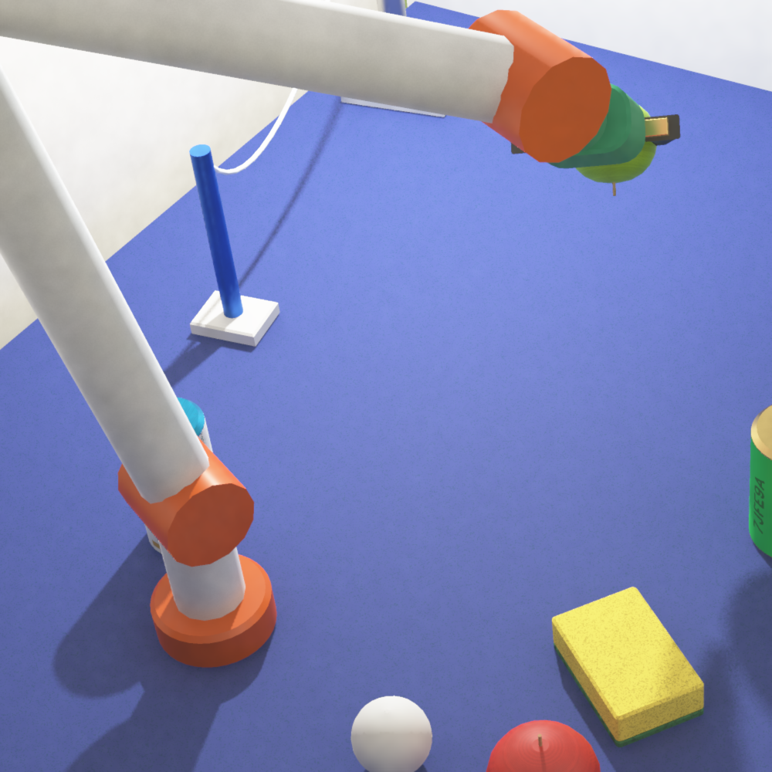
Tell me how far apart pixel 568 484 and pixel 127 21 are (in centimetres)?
62.5

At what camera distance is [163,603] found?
4.729 ft

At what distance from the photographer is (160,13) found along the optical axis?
1071 mm

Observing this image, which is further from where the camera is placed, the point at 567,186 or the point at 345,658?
the point at 567,186

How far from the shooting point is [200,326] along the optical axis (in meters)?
1.73

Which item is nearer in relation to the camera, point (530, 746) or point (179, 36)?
point (179, 36)

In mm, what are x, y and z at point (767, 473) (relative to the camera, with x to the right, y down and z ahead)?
(280, 64, 1397)

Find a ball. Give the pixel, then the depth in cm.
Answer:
(391, 736), 130.2 cm

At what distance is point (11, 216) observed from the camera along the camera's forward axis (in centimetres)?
114.0

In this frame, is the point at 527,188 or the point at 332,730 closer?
the point at 332,730

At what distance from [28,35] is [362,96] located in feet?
0.66

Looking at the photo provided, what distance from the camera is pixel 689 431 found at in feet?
5.15

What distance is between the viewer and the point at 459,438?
159.4cm

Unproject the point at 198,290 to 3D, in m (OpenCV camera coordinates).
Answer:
(-0.176, -0.090, 1.787)

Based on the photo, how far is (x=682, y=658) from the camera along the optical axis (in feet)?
4.42

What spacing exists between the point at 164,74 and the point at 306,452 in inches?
19.50

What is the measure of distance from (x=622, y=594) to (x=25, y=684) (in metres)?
0.46

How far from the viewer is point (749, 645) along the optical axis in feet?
4.57
